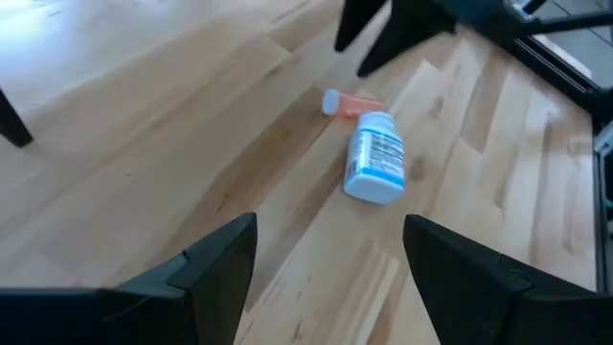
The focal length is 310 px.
From one end to the other, the white bottle is roughly 90 millimetres.
From the image, the width of the white bottle is estimated at 51 millimetres.
